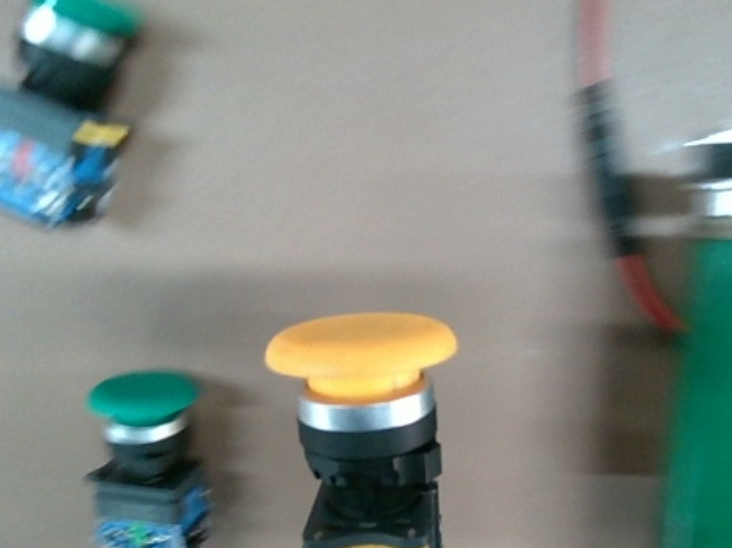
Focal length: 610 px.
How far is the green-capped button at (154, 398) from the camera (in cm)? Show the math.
Real span ~ 3.8 cm
Endpoints: (89, 398), (196, 398)
Span in pixels = 196 - 89 = 107 px
Distance from the camera = focal length * real span / span in pixels = 610 * 3.8 / 107 = 21.7 cm
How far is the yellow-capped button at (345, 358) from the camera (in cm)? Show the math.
Real span ~ 3.6 cm
Endpoints: (266, 358), (449, 358)
Span in pixels = 449 - 266 = 183 px
Distance from the camera = focal length * real span / span in pixels = 610 * 3.6 / 183 = 12.0 cm
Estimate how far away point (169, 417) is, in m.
0.234
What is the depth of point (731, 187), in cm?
15.8
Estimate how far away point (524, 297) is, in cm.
23.4
